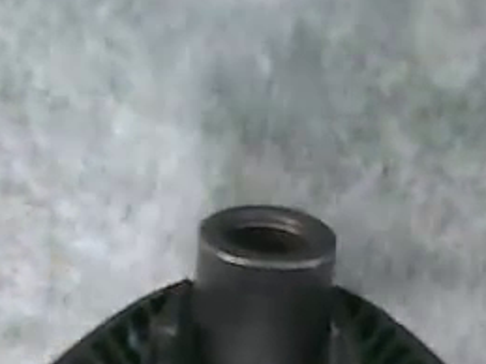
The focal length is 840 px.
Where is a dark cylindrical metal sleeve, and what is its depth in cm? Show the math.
Pixel: (267, 257)
Opposite edges: (198, 340), (321, 352)
Apparent size = √((321 - 198)² + (352 - 340)²) = 124 px
Actual size ≈ 1.7 cm
Depth = focal length × actual size / apparent size = 840 × 1.7 / 124 = 11.5 cm
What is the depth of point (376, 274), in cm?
12.9
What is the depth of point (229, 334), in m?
0.11
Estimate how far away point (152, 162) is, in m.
0.12
